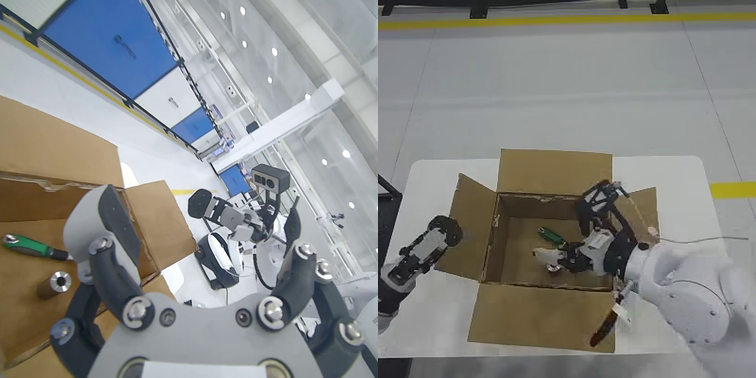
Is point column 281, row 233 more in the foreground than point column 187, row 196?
Yes.
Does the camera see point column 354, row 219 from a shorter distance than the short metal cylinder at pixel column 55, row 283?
No.
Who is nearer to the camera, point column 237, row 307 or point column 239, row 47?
point column 237, row 307
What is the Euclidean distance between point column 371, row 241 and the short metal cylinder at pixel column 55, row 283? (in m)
7.69
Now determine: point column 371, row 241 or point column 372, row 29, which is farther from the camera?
point column 371, row 241
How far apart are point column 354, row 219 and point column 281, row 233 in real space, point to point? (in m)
7.11
